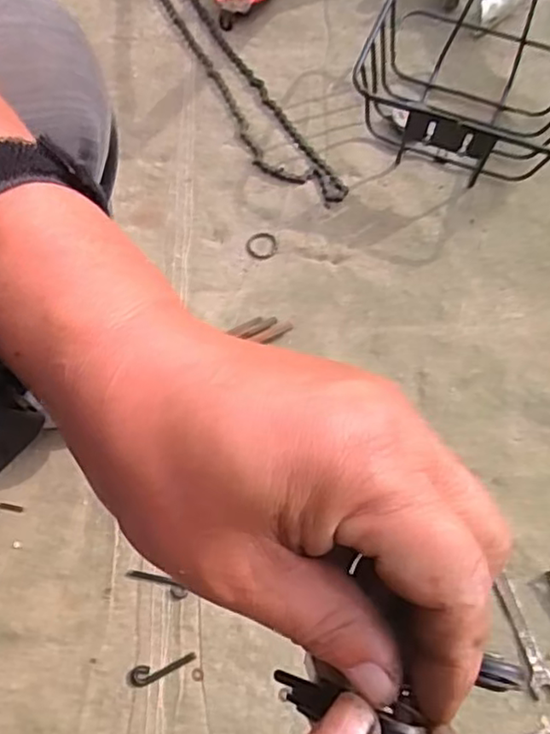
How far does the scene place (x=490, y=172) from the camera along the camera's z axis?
2.669 feet

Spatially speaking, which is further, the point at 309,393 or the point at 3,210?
the point at 3,210

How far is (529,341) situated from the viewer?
75.4 cm

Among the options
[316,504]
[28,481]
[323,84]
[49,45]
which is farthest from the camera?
[323,84]

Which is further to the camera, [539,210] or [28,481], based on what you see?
[539,210]

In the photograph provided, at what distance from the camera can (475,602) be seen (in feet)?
0.527

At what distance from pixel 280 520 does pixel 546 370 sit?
656 mm

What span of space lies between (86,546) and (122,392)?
0.537 m

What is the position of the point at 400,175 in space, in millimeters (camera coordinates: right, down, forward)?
(151, -234, 831)

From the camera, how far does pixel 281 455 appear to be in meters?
0.155

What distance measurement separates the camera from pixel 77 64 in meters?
0.317

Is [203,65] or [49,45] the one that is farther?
[203,65]

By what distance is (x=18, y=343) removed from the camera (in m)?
0.181

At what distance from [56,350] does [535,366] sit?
2.186 ft

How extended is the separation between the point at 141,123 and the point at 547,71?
0.510 m

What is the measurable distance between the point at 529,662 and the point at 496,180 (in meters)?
0.536

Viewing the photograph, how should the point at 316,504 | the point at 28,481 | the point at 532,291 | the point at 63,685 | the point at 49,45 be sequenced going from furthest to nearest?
the point at 532,291
the point at 28,481
the point at 63,685
the point at 49,45
the point at 316,504

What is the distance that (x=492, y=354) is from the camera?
29.40 inches

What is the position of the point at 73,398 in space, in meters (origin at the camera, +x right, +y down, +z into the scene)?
(-0.056, 0.009, 0.177)

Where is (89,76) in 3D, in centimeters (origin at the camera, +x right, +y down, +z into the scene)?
(-9.4, -14.5, 32.8)

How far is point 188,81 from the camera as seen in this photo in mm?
880

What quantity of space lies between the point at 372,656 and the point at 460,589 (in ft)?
0.123

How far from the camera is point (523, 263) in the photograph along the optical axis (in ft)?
2.583
